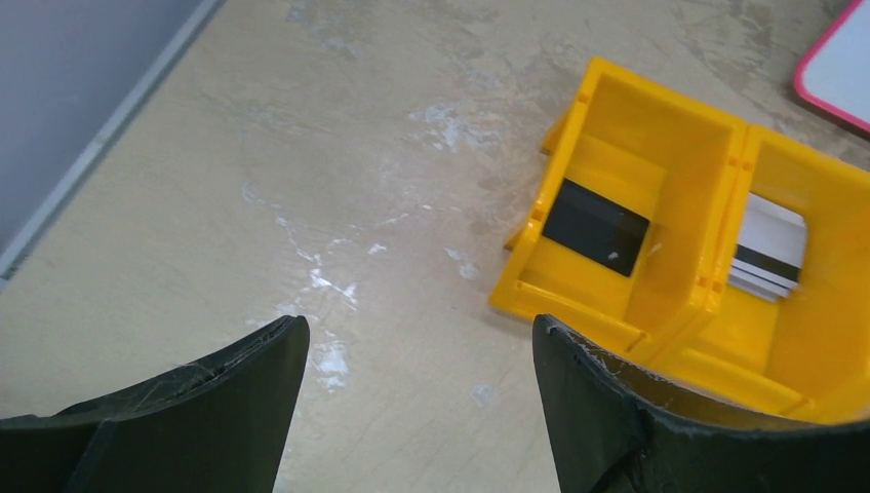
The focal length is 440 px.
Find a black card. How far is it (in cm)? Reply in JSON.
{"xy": [595, 227], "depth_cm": 35.4}
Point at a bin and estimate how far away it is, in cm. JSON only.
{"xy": [577, 279], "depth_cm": 34.5}
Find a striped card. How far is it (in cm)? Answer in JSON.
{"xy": [769, 252], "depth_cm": 34.6}
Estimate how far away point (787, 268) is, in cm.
34.5
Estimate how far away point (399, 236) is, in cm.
34.2
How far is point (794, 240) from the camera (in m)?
0.350
